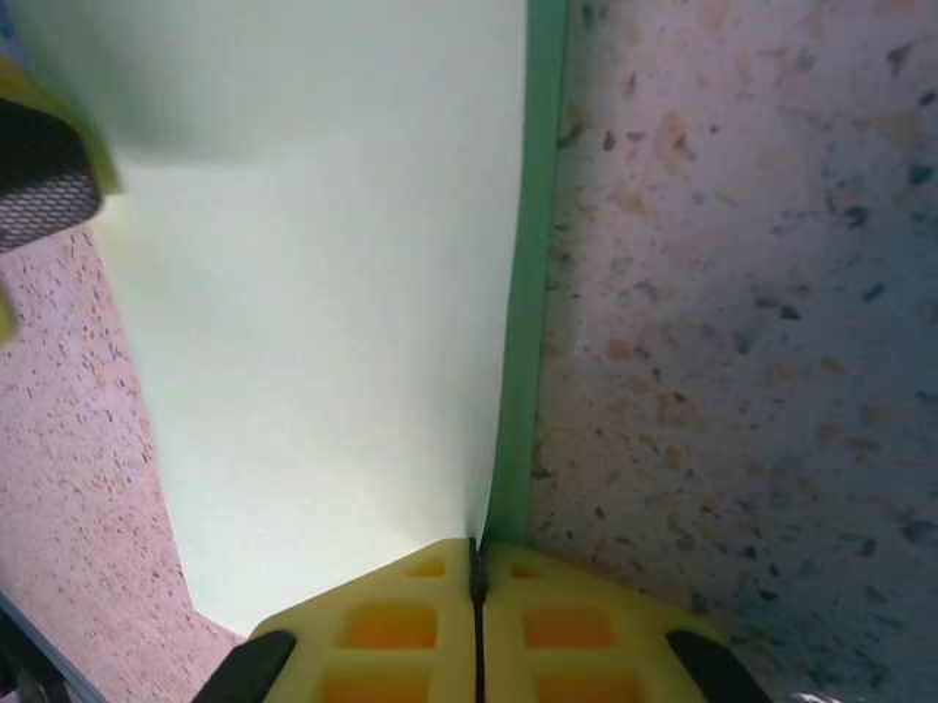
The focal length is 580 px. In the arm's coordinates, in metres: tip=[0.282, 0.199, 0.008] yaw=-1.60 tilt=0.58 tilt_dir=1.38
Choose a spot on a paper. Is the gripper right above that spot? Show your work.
Paper: pixel (308, 235)
Going straight down, the gripper lands at: (485, 564)
Offset right in the image ≈ -0.028 m
Offset up in the image ≈ 0.052 m
Image right, in the arm's axes = (cos(yaw), sin(yaw)) = (cos(-1.60), sin(-1.60)) = (-0.029, -1.000)
Image up, in the arm's axes = (-sin(yaw), cos(yaw)) = (1.000, -0.029)
Move = offset right × image right + offset up × image up = -0.028 × (-0.029, -1.000) + 0.052 × (1.000, -0.029) = (0.053, 0.026) m
New position = tip + move = (0.282, 0.199) + (0.053, 0.026) = (0.335, 0.225) m
Length of the move = √(0.053² + 0.026²) = 0.059 m
Lined up (within 0.02 m)? 0.059 ≥ 0.02, so no
